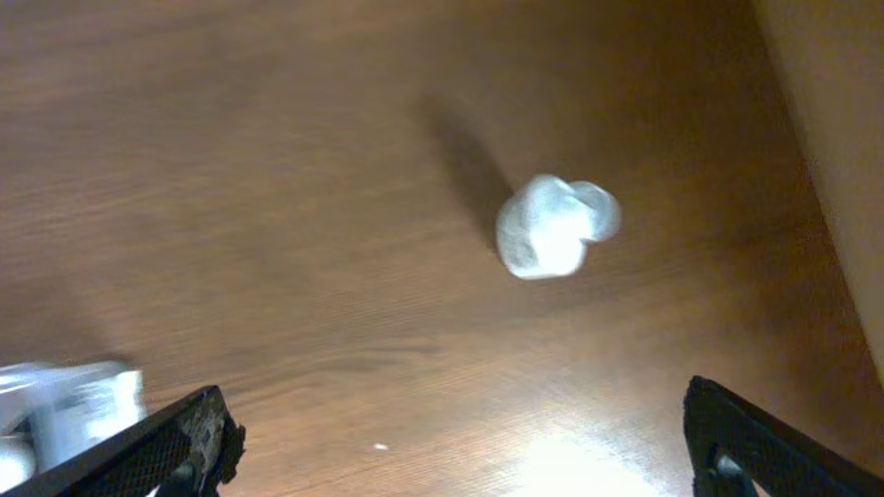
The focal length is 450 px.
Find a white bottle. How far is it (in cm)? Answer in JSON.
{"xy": [560, 214], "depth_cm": 26.4}
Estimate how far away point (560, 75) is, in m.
0.40
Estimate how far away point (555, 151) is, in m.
0.39
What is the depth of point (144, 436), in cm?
6.9
